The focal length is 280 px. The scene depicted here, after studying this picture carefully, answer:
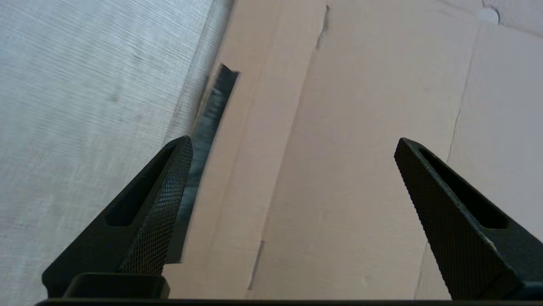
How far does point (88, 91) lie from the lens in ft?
0.60

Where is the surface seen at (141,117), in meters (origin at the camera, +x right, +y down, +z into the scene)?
(-0.095, -0.029, 0.201)

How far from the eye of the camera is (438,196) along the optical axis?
91 mm

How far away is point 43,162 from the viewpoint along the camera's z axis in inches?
7.05

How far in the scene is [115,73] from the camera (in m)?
0.19

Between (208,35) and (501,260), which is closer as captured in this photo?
(501,260)

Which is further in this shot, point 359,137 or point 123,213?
point 359,137

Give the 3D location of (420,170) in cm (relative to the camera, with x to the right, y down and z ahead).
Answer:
(5.5, 0.5, 10.2)

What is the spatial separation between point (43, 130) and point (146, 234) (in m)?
0.16

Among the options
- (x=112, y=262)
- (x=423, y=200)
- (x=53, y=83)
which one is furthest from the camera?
(x=53, y=83)

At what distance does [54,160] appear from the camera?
18.2 cm

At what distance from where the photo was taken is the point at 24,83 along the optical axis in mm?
170

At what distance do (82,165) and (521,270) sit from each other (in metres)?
0.23

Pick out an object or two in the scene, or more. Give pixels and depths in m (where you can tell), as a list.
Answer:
- lid cardboard [360,128]: 0.235 m
- tape strip [214,102]

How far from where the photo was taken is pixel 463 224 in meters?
0.08

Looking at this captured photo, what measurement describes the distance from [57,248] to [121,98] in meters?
0.11

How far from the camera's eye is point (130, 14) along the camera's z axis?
19.1cm
